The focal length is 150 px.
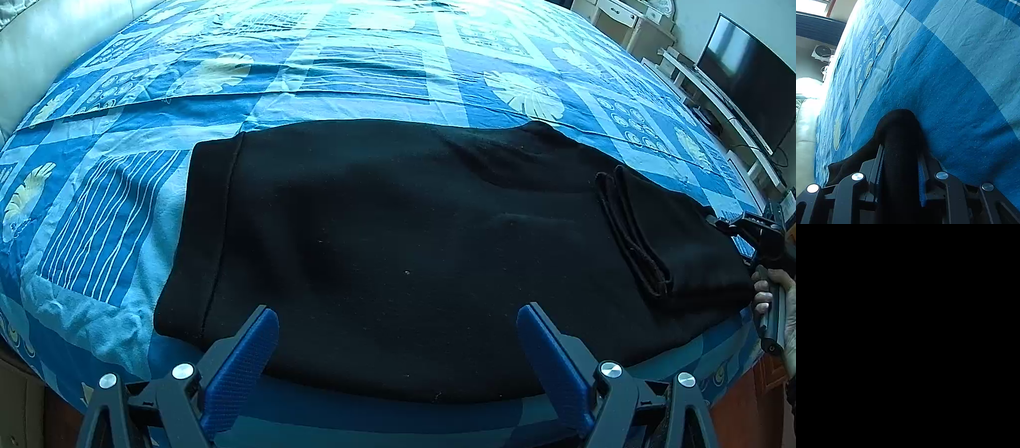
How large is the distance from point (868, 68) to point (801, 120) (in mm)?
1565

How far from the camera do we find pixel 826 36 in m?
2.391

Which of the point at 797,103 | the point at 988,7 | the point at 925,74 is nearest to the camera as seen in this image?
the point at 988,7

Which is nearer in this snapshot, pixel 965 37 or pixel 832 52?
pixel 965 37

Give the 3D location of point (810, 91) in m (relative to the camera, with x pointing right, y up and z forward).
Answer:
(-1.246, 0.265, 1.615)

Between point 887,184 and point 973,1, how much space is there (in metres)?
0.136

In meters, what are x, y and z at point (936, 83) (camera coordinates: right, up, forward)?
(0.020, 0.020, 0.102)

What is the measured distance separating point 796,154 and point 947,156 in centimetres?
153.2

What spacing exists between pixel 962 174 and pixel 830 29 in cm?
316.5

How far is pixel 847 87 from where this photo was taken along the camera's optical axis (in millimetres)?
369

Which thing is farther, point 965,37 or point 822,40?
point 822,40

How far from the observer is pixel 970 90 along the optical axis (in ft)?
0.257

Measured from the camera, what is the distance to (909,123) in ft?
0.363

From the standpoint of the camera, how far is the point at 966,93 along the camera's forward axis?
8.0 centimetres

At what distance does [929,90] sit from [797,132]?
1.642 m

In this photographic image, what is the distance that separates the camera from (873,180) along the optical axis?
0.074m

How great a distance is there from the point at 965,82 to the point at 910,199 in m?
0.075

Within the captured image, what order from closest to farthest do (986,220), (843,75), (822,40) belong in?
(986,220), (843,75), (822,40)

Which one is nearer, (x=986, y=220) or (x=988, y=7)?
(x=986, y=220)

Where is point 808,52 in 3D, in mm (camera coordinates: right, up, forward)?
(-2013, 1218, 2408)

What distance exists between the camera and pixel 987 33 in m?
0.070

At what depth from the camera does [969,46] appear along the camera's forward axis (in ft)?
0.263

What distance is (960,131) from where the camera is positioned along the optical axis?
0.261ft
